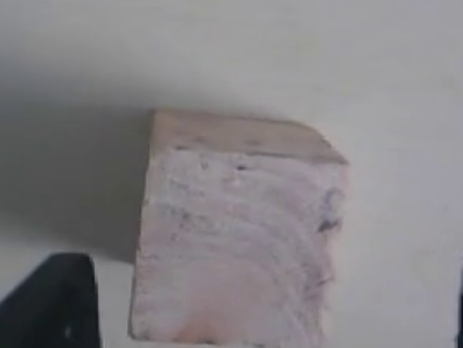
Prompt: How much jaw opening does the small cube require? In metres, please.
Response: approximately 0.036 m

Prompt: camera to the small cube distance pls
In metres, please.
Response: approximately 0.160 m

